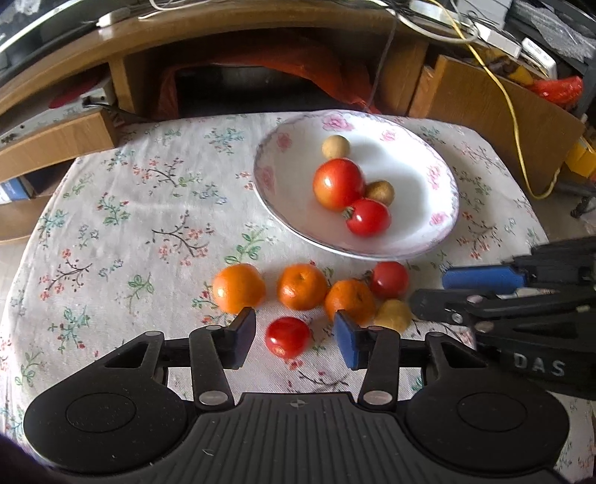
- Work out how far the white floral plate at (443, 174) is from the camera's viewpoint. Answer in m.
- About 0.231 metres.
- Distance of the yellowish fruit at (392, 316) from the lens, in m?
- I'd say 0.171 metres.
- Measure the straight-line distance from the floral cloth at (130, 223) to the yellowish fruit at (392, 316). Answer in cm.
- Estimated: 22.5 centimetres.
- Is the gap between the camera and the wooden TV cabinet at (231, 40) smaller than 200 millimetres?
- No.
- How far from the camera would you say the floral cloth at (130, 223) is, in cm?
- Roughly 21.6 centimetres from the viewpoint.
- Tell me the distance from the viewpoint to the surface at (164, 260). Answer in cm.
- Roughly 20.0 centimetres from the viewpoint.
